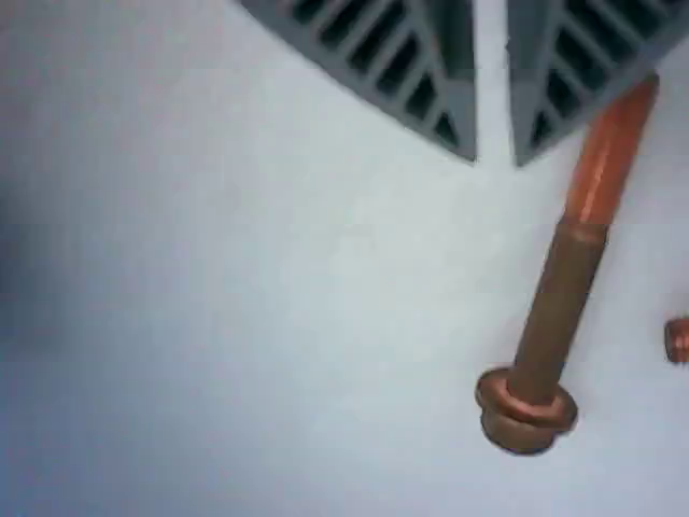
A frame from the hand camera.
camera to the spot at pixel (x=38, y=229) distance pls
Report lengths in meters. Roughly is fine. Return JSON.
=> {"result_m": 0.20}
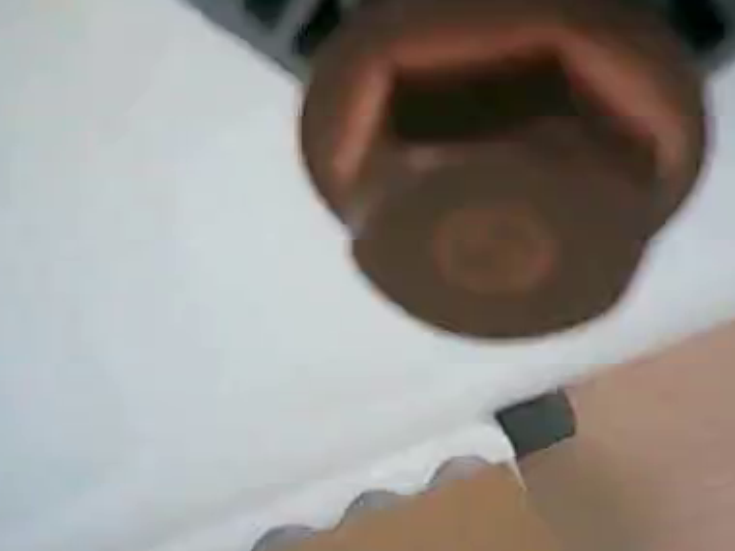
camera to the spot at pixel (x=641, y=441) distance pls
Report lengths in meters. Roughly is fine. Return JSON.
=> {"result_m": 0.24}
